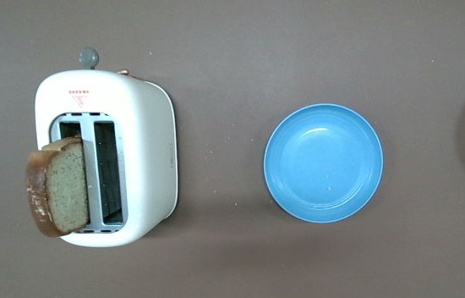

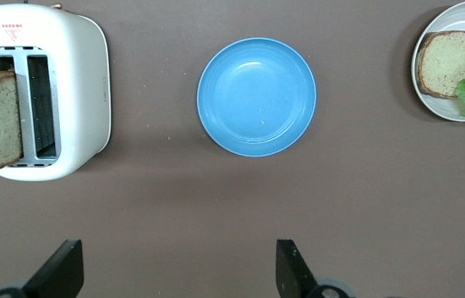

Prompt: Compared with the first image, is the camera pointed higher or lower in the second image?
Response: Lower

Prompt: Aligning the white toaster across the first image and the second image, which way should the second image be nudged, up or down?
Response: Down

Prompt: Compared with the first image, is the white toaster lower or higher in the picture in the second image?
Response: Higher

